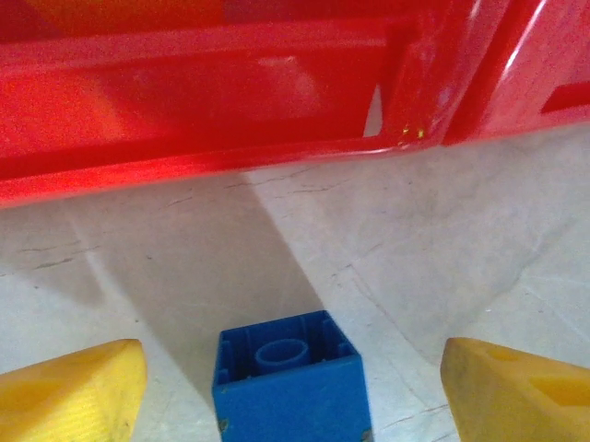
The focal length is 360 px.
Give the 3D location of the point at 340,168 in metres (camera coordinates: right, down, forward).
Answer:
(0.015, -0.016, 0.104)

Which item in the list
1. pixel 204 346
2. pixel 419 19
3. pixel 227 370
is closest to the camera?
pixel 419 19

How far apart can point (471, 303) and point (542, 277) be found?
26mm

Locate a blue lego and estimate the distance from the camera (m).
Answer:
(288, 391), 0.073 m

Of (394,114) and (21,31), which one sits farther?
(21,31)

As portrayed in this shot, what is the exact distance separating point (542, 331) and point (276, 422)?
9.5 centimetres

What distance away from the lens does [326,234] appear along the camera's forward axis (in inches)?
4.11

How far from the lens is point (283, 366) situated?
0.081 m

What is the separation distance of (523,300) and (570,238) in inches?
0.99

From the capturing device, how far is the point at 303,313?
0.105m

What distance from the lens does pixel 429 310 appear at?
11.0 cm

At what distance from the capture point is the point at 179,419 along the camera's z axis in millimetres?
103

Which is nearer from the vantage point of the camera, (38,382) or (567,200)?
(38,382)

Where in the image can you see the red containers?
[184, 101]

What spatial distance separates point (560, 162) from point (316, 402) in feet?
0.344

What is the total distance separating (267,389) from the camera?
0.073 m

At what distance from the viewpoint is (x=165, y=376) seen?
101mm

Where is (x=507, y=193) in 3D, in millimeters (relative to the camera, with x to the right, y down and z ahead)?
(67, -9, 111)

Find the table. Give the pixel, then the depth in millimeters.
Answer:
[461,239], 110 millimeters

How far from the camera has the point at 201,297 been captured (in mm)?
101
